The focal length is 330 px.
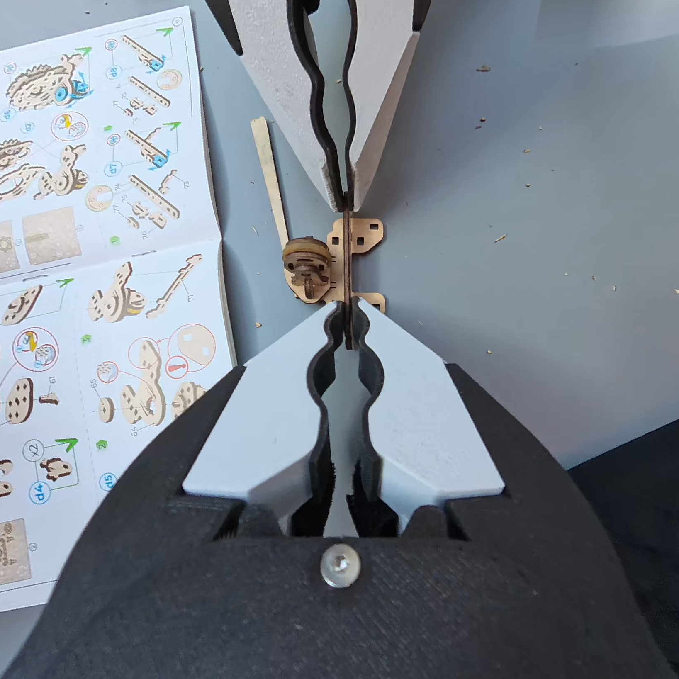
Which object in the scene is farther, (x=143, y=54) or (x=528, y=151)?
(x=143, y=54)

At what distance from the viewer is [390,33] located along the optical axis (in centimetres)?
10.7

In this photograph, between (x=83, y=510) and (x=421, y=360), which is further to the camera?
(x=83, y=510)

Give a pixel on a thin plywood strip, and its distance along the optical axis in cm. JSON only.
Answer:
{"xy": [346, 262], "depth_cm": 14.9}

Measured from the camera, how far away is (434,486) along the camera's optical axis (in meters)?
0.065

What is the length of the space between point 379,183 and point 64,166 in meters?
0.172

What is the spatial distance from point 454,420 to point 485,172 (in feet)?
0.478

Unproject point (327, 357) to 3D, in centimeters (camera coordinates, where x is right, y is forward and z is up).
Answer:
(-0.3, 10.3, -0.6)

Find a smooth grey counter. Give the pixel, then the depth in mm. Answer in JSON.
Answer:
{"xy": [556, 236], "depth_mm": 158}

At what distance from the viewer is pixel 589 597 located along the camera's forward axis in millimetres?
49

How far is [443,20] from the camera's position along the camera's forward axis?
18.4cm

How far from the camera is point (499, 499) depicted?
0.205 feet

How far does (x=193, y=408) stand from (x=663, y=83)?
0.266m

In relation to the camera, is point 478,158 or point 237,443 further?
point 478,158

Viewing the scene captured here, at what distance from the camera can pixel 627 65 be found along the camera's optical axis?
0.552ft

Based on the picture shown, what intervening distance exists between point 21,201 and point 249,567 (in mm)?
231

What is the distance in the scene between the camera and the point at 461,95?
0.175 metres

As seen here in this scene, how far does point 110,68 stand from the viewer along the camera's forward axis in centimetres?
19.9

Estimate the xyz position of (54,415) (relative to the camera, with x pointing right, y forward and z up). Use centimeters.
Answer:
(-13.0, 15.9, -3.5)
